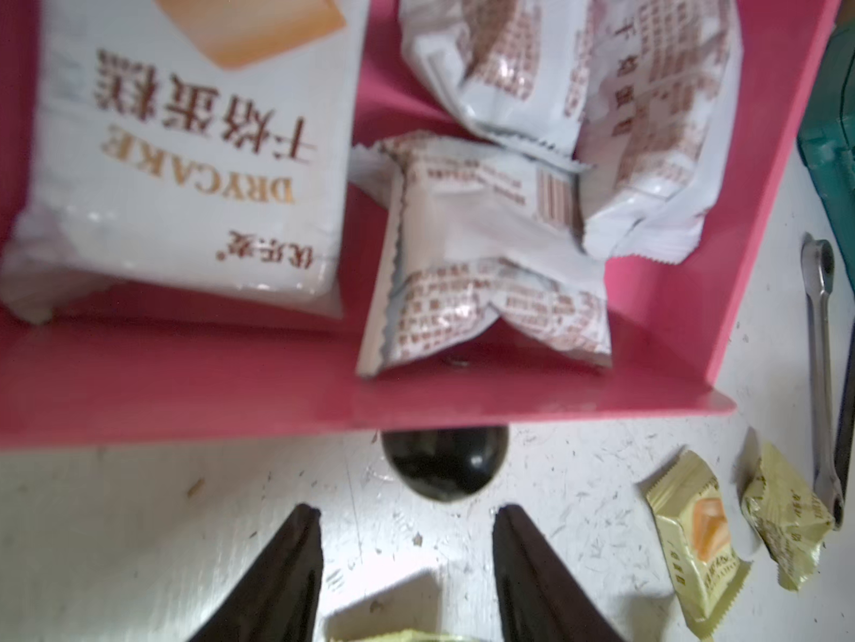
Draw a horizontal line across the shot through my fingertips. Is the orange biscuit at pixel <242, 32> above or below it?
above
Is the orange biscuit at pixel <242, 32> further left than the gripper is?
yes
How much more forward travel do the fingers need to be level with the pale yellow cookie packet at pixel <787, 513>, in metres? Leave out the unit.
0.085
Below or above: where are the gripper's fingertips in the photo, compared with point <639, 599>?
above
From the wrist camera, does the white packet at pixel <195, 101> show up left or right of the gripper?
left
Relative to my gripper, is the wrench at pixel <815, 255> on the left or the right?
right
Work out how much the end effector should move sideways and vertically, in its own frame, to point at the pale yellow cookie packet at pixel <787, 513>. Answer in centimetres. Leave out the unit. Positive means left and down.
-23.6, 11.4
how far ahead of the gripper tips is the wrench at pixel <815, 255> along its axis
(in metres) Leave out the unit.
0.234
